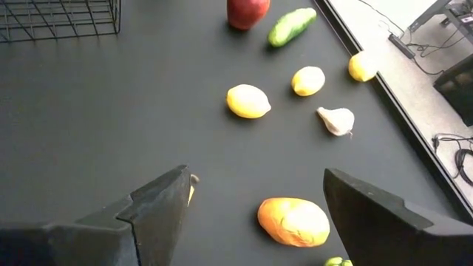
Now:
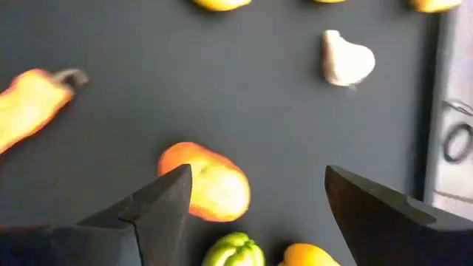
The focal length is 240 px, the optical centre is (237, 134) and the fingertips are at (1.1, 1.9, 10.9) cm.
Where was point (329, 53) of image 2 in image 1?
[325, 119]
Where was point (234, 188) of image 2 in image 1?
[315, 214]
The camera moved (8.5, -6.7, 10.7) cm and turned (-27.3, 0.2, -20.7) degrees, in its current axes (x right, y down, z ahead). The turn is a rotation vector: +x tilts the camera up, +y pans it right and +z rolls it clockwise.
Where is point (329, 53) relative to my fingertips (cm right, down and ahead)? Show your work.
Same point in image 1: (325, 119)
Lens distortion: small
Corrected for the turn = (325, 119) rotated by (27.3, -0.2, 20.7) degrees = (357, 33)
Shift in x = 357 - 329 = 28 px
Pixels from centre = 357 - 237 = 120 px
Depth = (focal length * move right - pixels from centre * move ahead) / shift = (240 * 8.5 - 120 * 10.7) / 28 = (2040 - 1284) / 28 = 756 / 28 = 27.0 cm
Right of the camera = (x - centre x) * depth / focal length = (329 - 237) * 27.0 / 240 = 10.3 cm
Down from the camera = (y - centre y) * depth / focal length = (53 - 134) * 27.0 / 240 = -9.1 cm
Offset = (right, down, depth) - fingertips = (10.3, -9.1, 27.0) - (1.1, 1.9, 10.9) = (9.2, -11.0, 16.1) cm
Would closing now pinch that exact spot? no
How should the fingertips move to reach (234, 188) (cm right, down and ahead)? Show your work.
Same point in image 1: (315, 214)
Lens distortion: small
Corrected for the turn = (315, 214) rotated by (27.3, -0.2, 20.7) degrees = (298, 120)
Shift in y = 120 - 188 = -68 px
Pixels from centre = 120 - 134 = -14 px
Depth = (focal length * move down - pixels from centre * move ahead) / shift = (240 * (-6.7) - (-14) * 10.7) / (-68) = (-1608 - (-149.8)) / (-68) = -1458.2 / (-68) = 21.4 cm
Right of the camera = (x - centre x) * depth / focal length = (234 - 237) * 21.4 / 240 = -0.3 cm
Down from the camera = (y - centre y) * depth / focal length = (188 - 134) * 21.4 / 240 = 4.8 cm
Offset = (right, down, depth) - fingertips = (-0.3, 4.8, 21.4) - (1.1, 1.9, 10.9) = (-1.4, 2.9, 10.5) cm
Would closing now pinch that exact spot? no
